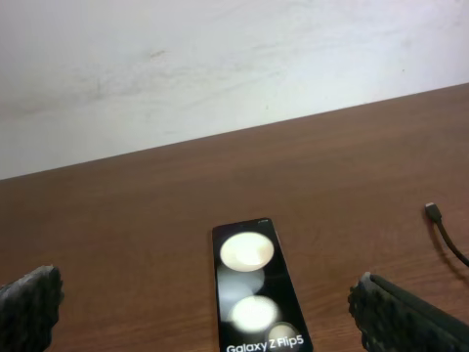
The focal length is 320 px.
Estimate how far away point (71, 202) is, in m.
0.507
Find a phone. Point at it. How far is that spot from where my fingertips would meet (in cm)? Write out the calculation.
Where the fingertips would meet: pixel (210, 289), depth ≈ 9.5 cm
Phone: pixel (262, 326), depth ≈ 25.9 cm
Forward = object depth - fingertip depth = 25.9 - 9.5 = 16.4 cm
Right of the fingertips ≈ 4.1 cm
Down from the fingertips ≈ 8.9 cm
Distance = sqrt(forward^2 + right^2 + down^2) = sqrt(16.4^2 + 4.1^2 + 8.9^2) = 19.1 cm
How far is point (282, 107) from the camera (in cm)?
61.1
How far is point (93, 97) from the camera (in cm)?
57.4
